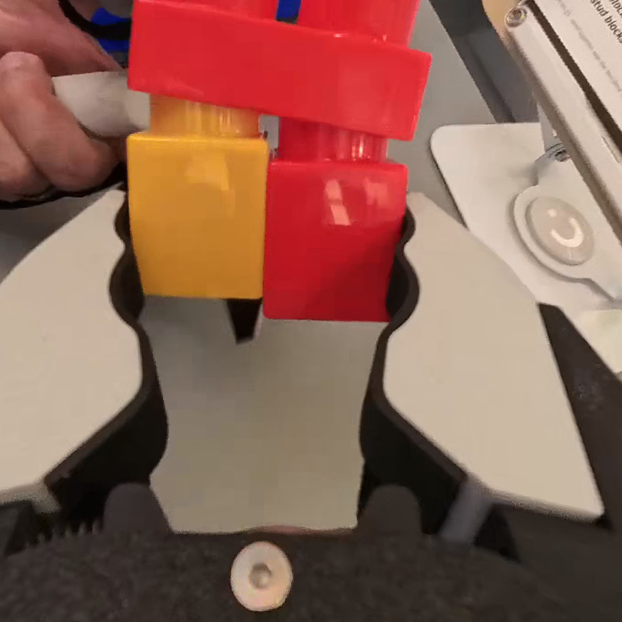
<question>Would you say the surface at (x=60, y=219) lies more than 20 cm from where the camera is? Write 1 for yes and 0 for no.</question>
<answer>1</answer>
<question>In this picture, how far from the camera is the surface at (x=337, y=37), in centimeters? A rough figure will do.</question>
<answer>10 cm</answer>
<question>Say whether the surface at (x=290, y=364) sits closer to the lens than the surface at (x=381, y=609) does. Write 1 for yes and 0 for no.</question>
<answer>0</answer>
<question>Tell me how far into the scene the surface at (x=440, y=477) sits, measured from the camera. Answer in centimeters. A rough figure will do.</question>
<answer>7 cm</answer>
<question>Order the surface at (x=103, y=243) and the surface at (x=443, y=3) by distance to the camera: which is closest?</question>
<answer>the surface at (x=103, y=243)</answer>
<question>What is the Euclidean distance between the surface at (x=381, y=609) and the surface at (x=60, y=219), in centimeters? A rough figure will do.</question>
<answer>29 cm</answer>
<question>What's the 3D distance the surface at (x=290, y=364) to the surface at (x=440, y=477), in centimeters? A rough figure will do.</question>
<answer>24 cm</answer>
